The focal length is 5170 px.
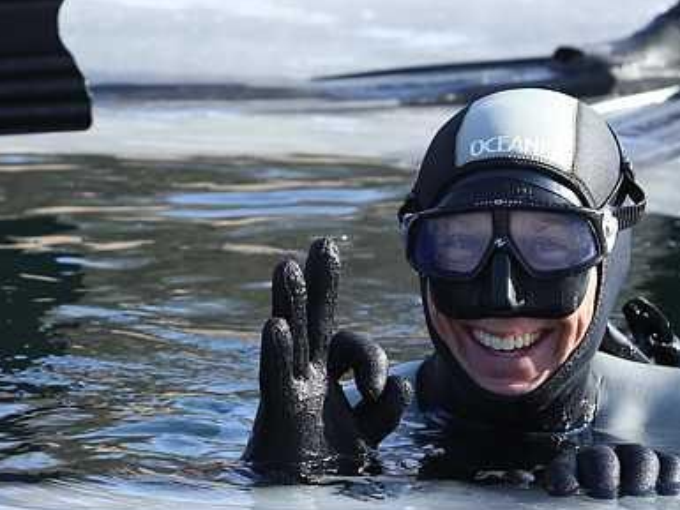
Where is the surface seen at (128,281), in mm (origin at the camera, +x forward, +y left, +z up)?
(8961, 368, -46)

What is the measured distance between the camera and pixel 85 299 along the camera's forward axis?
28.6 ft

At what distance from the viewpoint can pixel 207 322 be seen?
8458mm

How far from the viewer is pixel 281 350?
6.27 metres

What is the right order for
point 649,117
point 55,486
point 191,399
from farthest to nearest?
point 649,117, point 191,399, point 55,486

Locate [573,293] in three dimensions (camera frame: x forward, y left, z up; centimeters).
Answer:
(648, -29, -5)

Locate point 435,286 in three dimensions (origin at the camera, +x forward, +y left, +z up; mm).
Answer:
(6567, -121, -40)

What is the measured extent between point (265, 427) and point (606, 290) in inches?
21.1

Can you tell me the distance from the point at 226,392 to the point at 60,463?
38.1 inches

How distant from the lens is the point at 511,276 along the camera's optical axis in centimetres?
640

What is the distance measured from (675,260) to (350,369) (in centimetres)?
278

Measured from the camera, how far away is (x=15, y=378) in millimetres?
7819

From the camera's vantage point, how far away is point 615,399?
704 centimetres

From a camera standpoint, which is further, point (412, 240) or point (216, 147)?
point (216, 147)

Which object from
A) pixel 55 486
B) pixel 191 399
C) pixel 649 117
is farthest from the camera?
pixel 649 117

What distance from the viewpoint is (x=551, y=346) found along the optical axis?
260 inches

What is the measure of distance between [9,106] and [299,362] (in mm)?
3972

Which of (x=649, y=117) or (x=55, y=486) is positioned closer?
(x=55, y=486)

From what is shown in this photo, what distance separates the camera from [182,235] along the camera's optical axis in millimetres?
9636

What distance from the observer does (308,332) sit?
6447 mm

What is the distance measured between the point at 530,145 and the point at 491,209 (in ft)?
0.46

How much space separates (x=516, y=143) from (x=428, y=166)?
8.1 inches

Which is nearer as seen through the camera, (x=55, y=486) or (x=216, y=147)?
(x=55, y=486)
